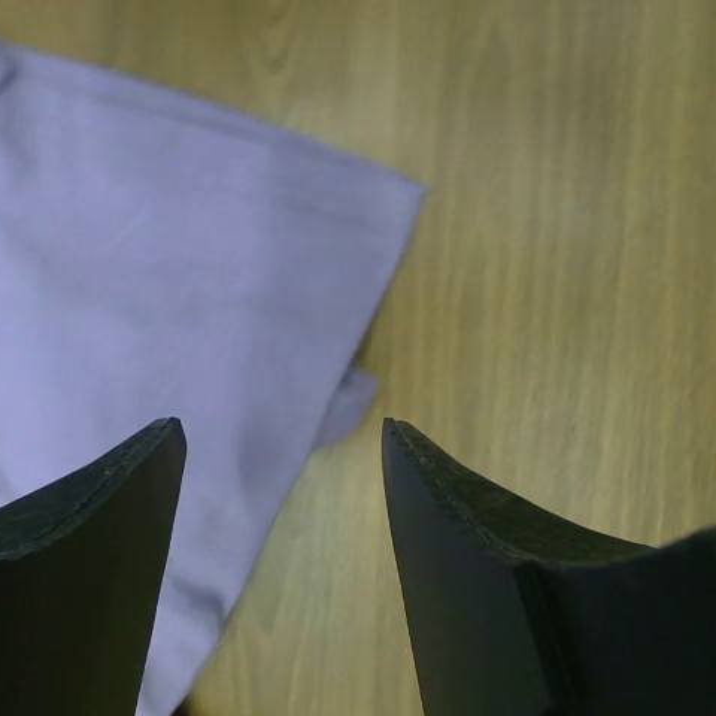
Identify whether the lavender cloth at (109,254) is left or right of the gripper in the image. Left.
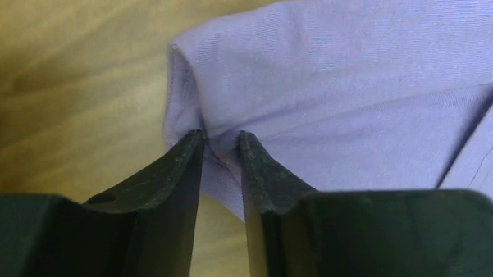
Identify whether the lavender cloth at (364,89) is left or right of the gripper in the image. Right.
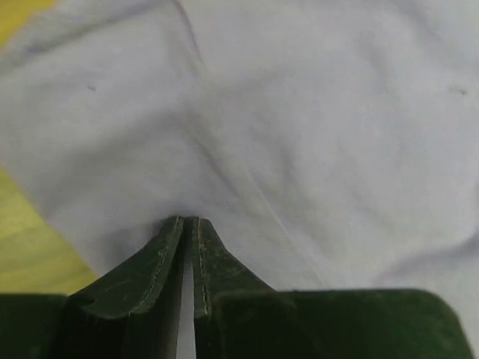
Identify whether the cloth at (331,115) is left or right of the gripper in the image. Right.
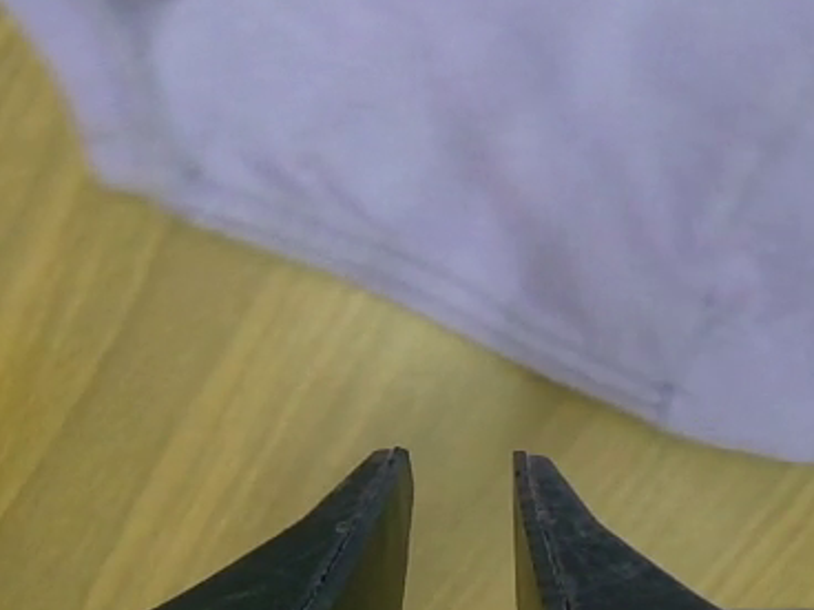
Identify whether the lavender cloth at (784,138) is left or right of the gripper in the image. Right.
